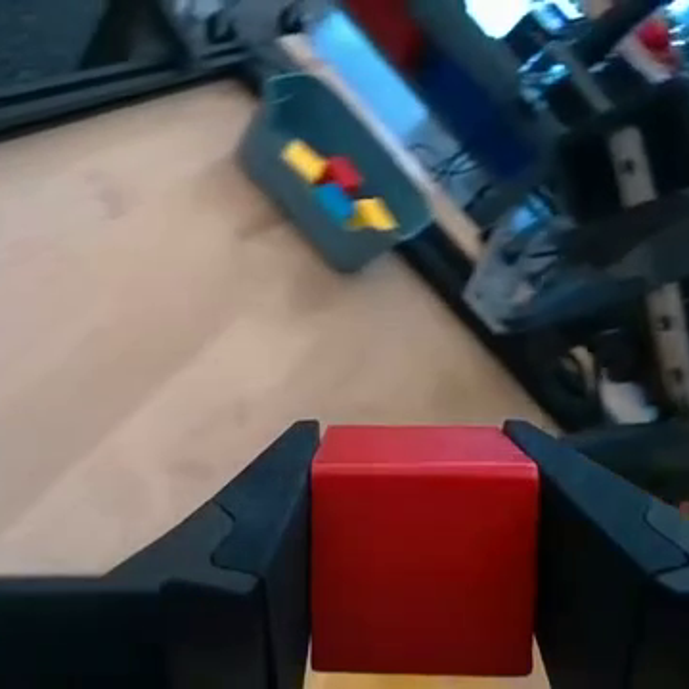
fingertip-to-red cube at 423,548 distance (cm) = 2.9
